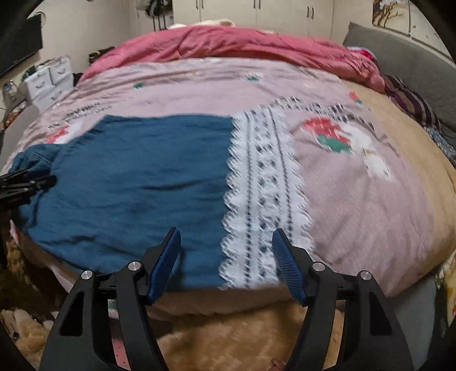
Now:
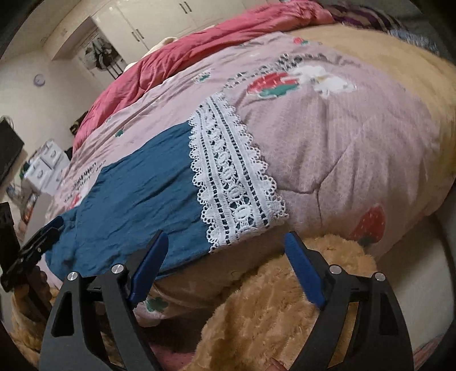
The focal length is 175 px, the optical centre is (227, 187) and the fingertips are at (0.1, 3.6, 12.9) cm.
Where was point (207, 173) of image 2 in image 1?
[245, 198]
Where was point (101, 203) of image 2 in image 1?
[91, 159]
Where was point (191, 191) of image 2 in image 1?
[218, 210]
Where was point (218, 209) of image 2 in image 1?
[245, 245]
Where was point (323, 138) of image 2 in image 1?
[360, 218]
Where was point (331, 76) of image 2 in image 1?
[376, 154]
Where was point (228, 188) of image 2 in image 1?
[265, 228]
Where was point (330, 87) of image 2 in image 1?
[374, 166]
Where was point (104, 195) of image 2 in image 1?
[97, 150]
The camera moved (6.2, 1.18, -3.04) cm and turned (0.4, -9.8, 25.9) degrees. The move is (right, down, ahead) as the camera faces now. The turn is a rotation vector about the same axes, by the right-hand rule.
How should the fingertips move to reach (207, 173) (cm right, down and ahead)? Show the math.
In image 1: (245, 198)
Lens distortion: small
Without the rotation = (245, 198) rotated by (-0.4, 9.8, -25.9) degrees = (279, 183)
Shift in x = 279 - 207 = 72 px
Pixels from centre = 279 - 227 = 52 px
Depth = (focal length * move right - pixels from centre * move ahead) / shift = (175 * 6.2 - 52 * (-3.04)) / 72 = (1085 - (-158.08)) / 72 = 1243.08 / 72 = 17.3 cm
Right of the camera = (x - centre x) * depth / focal length = (207 - 227) * 17.3 / 175 = -2.0 cm
Down from the camera = (y - centre y) * depth / focal length = (173 - 187) * 17.3 / 175 = -1.4 cm
Offset = (right, down, depth) - fingertips = (-2.0, -1.4, 17.3) - (0.1, 3.6, 12.9) = (-2.1, -5.0, 4.4) cm
Would the fingertips close on that exact spot? no
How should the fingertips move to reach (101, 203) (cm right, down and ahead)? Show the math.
In image 1: (91, 159)
Lens distortion: large, but it has little effect on this depth
Without the rotation = (91, 159) rotated by (-0.4, 9.8, -25.9) degrees = (135, 212)
Shift in x = 135 - 101 = 34 px
Pixels from centre = 135 - 227 = -92 px
Depth = (focal length * move right - pixels from centre * move ahead) / shift = (175 * 6.2 - (-92) * (-3.04)) / 34 = (1085 - 279.68) / 34 = 805.32 / 34 = 23.7 cm
Right of the camera ~ -21.1 cm
Down from the camera ~ 2.6 cm
Offset = (right, down, depth) - fingertips = (-21.1, 2.6, 23.7) - (0.1, 3.6, 12.9) = (-21.2, -1.0, 10.8) cm
Would the fingertips close on that exact spot? no
